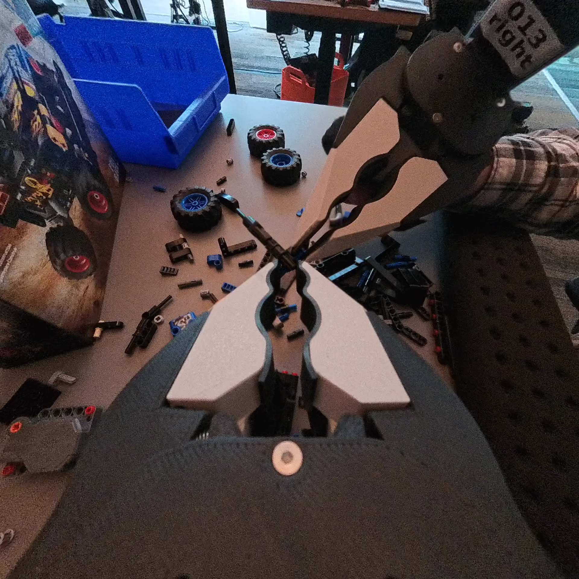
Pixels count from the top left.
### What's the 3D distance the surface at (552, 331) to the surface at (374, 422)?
0.254 metres

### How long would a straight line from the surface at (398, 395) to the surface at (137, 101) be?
0.370 metres

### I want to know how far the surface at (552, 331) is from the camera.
0.208 metres

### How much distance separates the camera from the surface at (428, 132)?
0.148 metres

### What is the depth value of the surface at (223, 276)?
0.258 metres

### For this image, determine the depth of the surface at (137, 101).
0.269 metres

